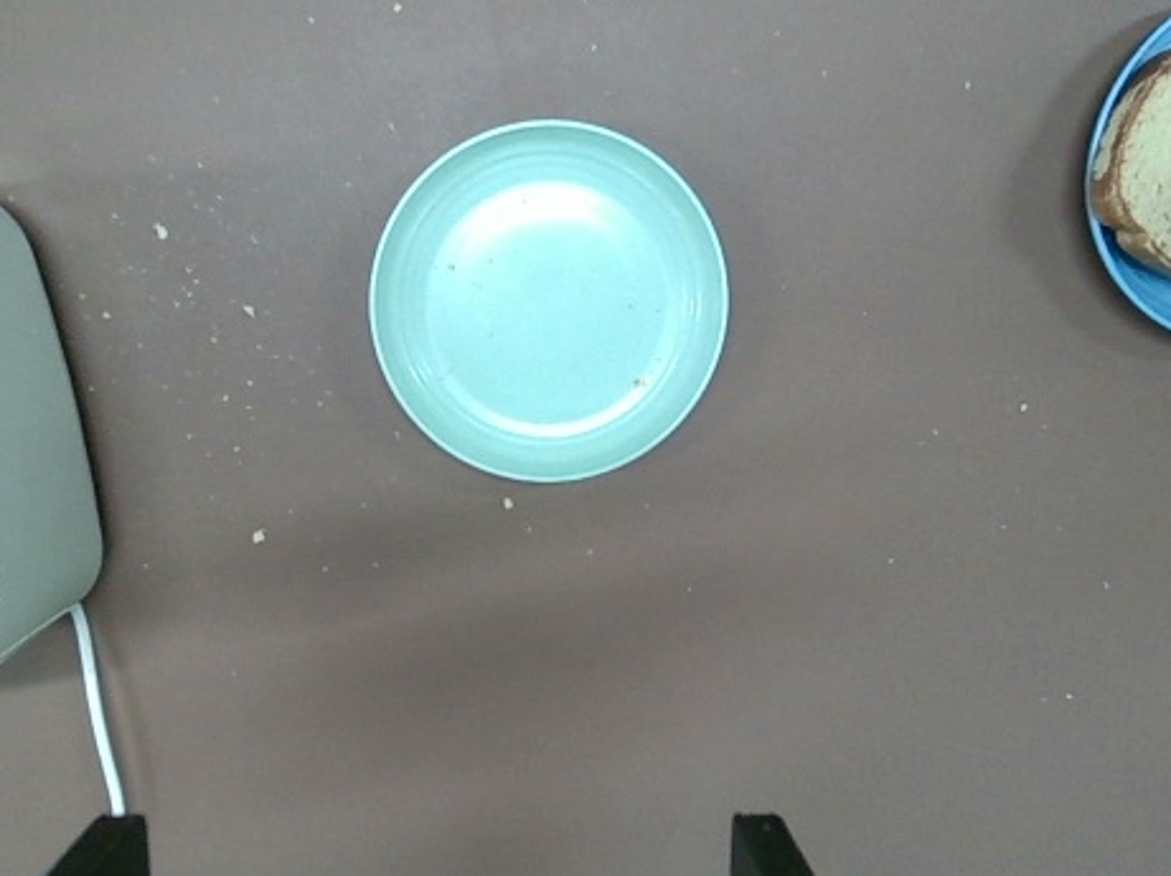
The camera is separated from the blue plate near column 552, row 288 by 22.0 inches.
In reality, the blue plate near column 552, row 288 is 7.7 inches wide.
